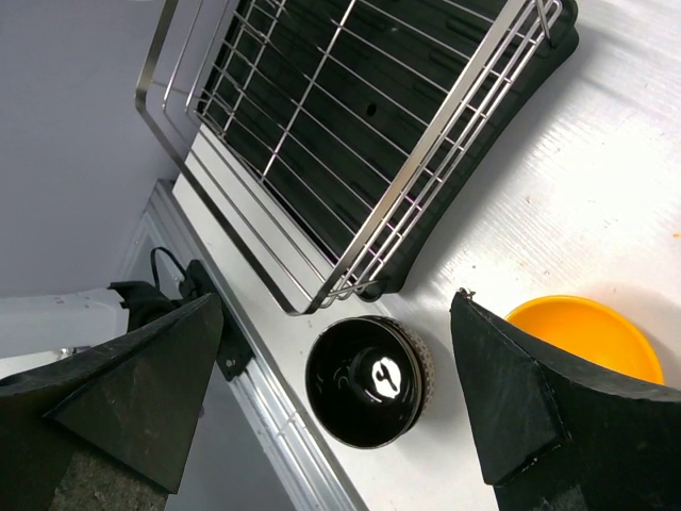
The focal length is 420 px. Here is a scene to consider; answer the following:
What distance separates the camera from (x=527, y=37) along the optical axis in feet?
0.936

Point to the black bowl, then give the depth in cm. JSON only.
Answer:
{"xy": [369, 380], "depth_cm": 42.0}

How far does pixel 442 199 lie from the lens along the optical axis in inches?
14.50

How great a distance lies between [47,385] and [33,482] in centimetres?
1.4

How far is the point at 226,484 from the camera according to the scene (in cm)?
61.9

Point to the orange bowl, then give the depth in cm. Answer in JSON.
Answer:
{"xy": [583, 335], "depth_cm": 30.9}

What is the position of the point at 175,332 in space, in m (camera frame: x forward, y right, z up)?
(0.110, -0.046, -0.021)

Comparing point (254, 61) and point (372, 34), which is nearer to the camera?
point (372, 34)

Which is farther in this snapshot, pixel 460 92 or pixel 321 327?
pixel 321 327

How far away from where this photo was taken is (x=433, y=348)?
414mm

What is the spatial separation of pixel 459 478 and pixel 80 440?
39.9 cm

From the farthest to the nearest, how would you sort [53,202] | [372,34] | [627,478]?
[53,202] → [372,34] → [627,478]

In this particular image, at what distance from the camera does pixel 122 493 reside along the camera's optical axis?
86 millimetres

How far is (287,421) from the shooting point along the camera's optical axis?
54.0 centimetres

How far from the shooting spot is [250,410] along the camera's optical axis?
0.588 m

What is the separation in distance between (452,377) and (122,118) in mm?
621

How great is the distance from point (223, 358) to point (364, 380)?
0.923ft

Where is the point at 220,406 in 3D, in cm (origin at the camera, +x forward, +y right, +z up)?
(63.3, -19.5, -23.2)

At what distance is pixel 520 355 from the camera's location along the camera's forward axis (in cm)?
8.9
